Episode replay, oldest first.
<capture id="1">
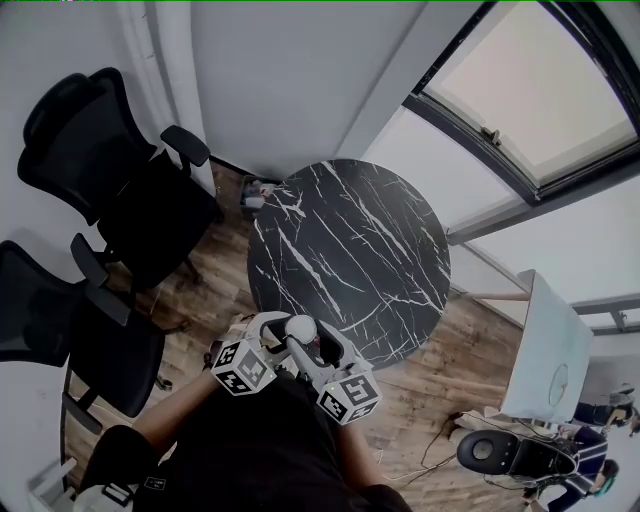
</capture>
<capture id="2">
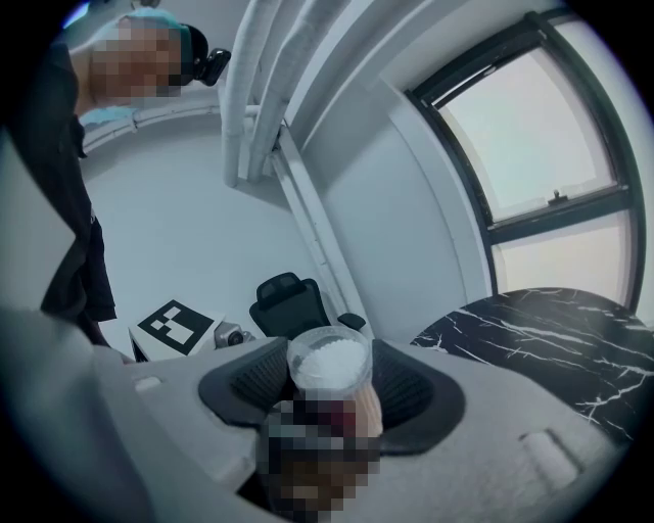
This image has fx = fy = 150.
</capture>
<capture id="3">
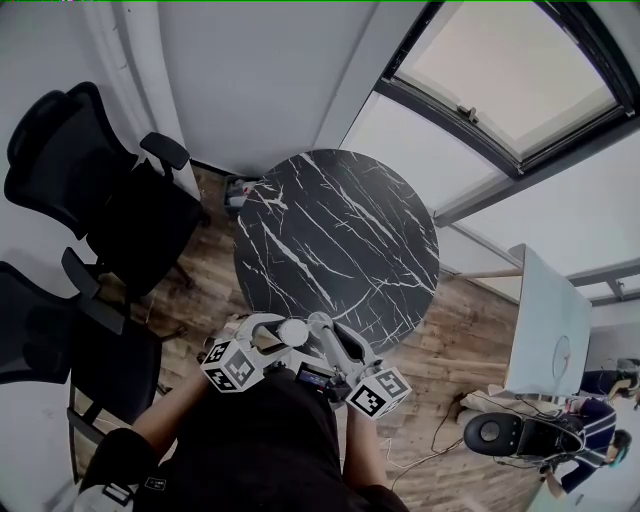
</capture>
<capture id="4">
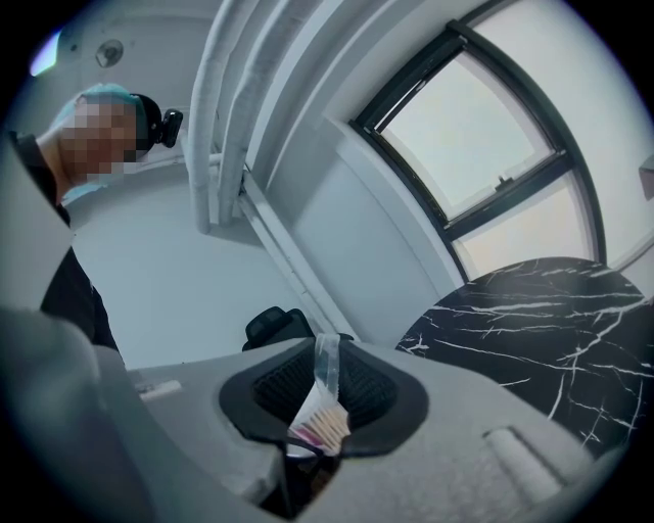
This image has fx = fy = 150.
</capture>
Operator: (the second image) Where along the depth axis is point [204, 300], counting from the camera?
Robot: Point [204, 300] sits 854 mm from the camera.
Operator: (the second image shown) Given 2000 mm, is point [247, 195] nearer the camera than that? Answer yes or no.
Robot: Yes
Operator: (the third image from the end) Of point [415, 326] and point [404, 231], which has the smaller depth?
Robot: Out of point [415, 326] and point [404, 231], closest to the camera is point [404, 231].
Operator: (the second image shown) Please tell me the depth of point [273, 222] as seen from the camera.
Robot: Point [273, 222] sits 1199 mm from the camera.
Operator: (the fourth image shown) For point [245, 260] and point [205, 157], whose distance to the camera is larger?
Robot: Comparing point [205, 157] and point [245, 260], the more distant object is point [245, 260].
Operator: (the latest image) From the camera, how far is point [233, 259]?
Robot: The scene depth at point [233, 259] is 1151 mm.
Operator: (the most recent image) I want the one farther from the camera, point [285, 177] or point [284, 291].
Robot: From the camera's viewpoint, the farther of point [285, 177] and point [284, 291] is point [284, 291].
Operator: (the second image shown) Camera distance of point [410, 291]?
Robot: From the lens, point [410, 291] is about 772 mm away.
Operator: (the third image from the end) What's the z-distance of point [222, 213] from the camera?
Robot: Relative to the camera, point [222, 213] sits at a depth of 1006 mm.
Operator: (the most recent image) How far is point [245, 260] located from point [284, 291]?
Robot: Point [284, 291] lies at a distance from point [245, 260] of about 432 mm.
